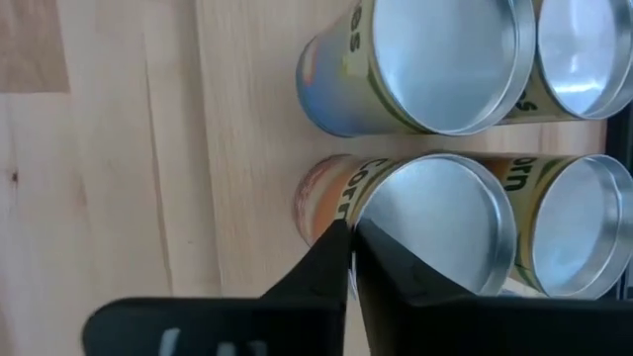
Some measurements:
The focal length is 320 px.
Prompt: Along the viewing direction, how far away is the can located at (416, 67)? [cm] Return JSON.
Response: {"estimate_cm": 10.8}

Prompt: Please tell me if, in the camera image, the end effector must shift up or down to be aimed at the can located at (416, 67). Return JSON.
Response: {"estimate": "up"}

